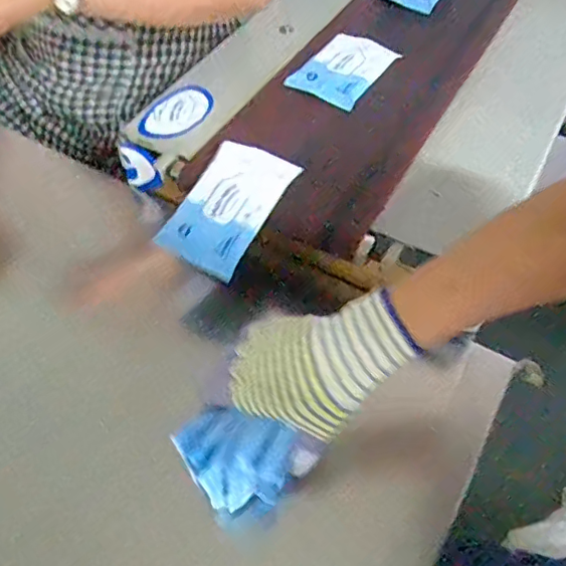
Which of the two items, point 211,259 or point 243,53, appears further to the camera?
point 243,53

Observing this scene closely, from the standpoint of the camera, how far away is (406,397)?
0.621 m

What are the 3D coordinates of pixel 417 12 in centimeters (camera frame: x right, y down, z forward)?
(20.2, -40.5, 85.3)

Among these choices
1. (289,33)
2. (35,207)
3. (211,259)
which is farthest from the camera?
(35,207)

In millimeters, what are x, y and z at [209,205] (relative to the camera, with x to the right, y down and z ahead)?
(-71, -75, 542)

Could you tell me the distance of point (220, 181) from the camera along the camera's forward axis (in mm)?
549

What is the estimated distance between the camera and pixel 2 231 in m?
1.308

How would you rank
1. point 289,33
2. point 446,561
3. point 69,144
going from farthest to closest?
1. point 69,144
2. point 289,33
3. point 446,561

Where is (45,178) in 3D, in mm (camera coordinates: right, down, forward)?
(-536, -236, 1264)

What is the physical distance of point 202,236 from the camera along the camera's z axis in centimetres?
53.1

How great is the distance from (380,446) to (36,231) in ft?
3.304

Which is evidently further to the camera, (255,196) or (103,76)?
(103,76)

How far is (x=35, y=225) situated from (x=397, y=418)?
3.351 feet

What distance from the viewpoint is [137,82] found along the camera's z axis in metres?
0.878

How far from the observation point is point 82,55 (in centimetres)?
85.9

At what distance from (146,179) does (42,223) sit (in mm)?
738

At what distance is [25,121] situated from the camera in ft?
2.978

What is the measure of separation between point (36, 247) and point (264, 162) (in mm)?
954

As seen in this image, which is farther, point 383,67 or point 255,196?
point 383,67

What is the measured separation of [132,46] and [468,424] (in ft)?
2.342

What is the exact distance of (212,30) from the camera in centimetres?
88.9

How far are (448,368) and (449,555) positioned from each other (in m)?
0.192

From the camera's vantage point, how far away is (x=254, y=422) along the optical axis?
0.410 meters
